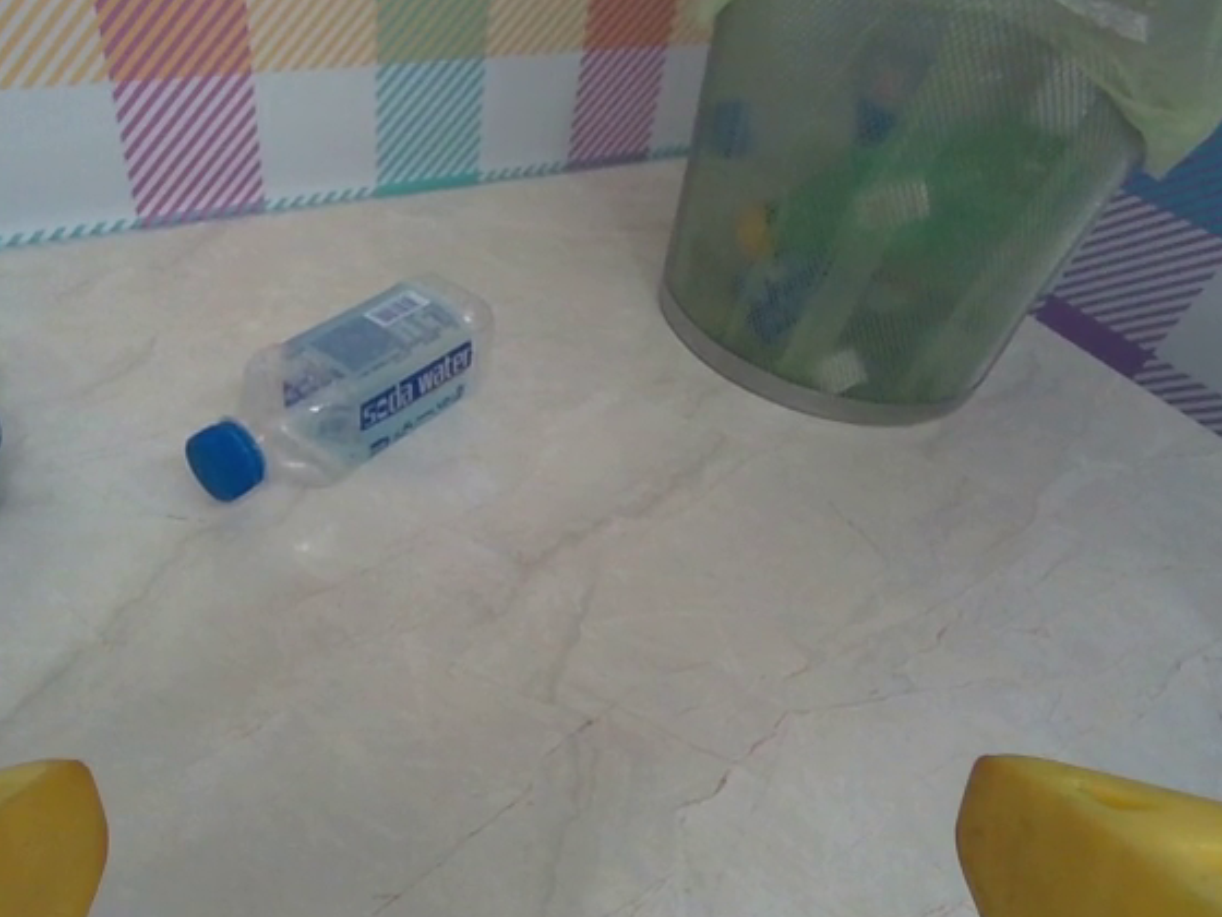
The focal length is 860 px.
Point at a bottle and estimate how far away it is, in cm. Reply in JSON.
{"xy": [339, 394], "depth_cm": 37.3}
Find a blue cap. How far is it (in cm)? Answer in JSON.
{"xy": [221, 450], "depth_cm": 35.6}
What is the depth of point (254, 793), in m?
0.294
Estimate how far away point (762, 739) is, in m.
0.335
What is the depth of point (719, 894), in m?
0.289
